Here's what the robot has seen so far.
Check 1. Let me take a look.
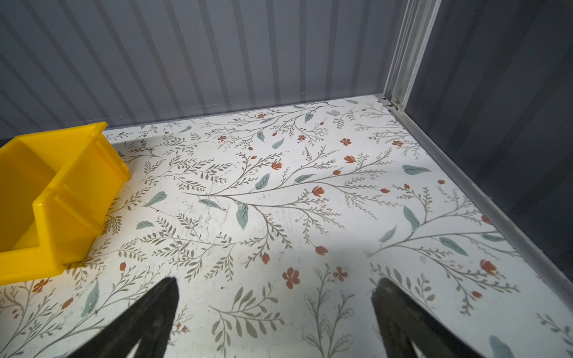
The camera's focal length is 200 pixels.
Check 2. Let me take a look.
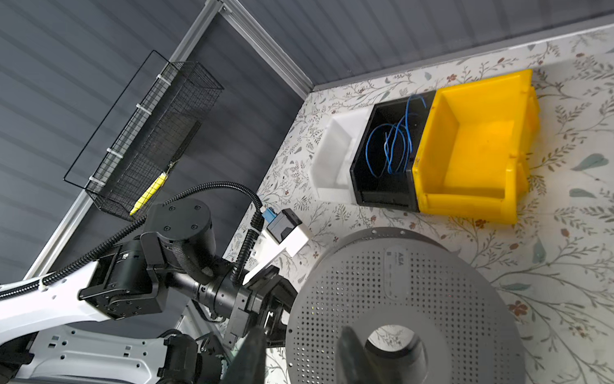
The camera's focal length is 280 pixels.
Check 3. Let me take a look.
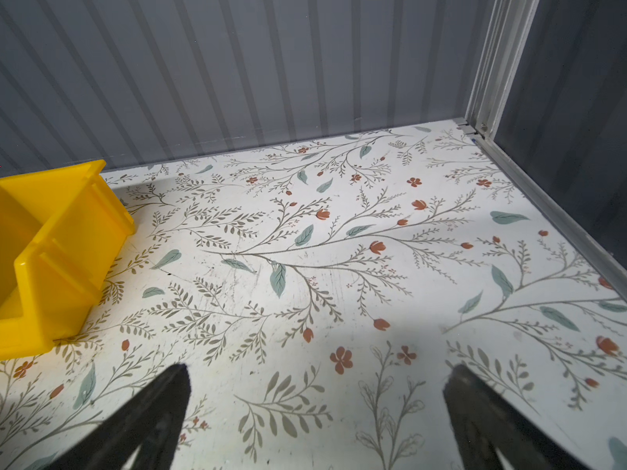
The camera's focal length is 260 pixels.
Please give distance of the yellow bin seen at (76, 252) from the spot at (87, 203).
4.7 cm
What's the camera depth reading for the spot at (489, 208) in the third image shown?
26.7 cm
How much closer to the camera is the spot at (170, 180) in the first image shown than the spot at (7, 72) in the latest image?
8.4 cm
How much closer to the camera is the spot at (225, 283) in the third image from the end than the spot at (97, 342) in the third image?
3.8 cm
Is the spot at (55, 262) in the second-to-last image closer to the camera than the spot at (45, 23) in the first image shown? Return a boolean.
false
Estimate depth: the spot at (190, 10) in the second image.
73.9 cm
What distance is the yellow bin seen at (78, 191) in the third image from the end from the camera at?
22.1 cm
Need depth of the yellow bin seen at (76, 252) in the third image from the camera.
24.2 cm
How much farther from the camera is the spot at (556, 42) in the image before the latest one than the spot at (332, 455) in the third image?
27.0 cm
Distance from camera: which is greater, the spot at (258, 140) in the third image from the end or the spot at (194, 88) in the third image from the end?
the spot at (194, 88) in the third image from the end
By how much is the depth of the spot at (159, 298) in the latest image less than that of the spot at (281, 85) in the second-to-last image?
68.1 cm
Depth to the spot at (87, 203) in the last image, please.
25.9 cm
